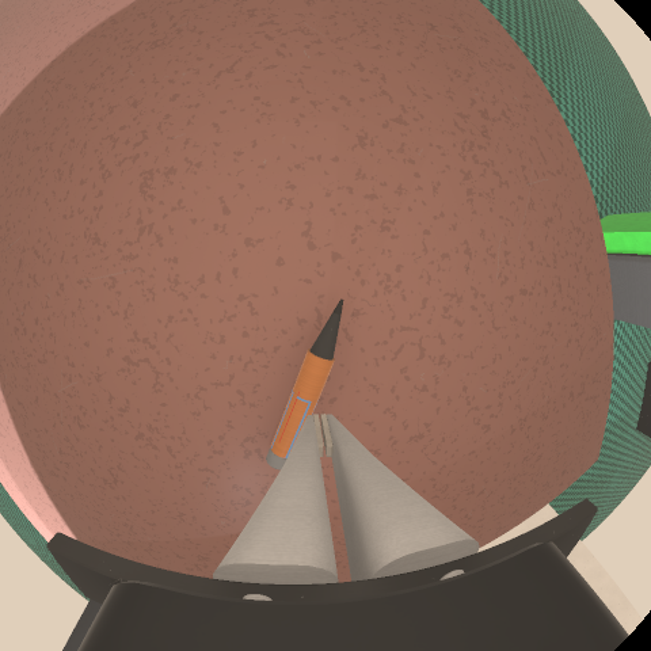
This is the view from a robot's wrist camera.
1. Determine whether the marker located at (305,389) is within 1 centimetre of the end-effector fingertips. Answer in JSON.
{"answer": false}
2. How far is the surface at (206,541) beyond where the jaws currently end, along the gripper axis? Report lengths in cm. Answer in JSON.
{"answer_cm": 4.9}
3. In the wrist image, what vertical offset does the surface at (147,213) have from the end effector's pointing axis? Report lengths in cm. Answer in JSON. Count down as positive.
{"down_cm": -10.8}
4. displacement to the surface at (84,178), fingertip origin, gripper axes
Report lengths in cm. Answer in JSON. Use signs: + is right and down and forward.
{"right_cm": -15.9, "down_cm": -14.3, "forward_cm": 3.5}
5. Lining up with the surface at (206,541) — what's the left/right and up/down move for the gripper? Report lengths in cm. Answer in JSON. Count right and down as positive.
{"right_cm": -9.2, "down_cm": 16.5}
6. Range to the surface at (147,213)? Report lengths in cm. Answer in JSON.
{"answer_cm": 14.9}
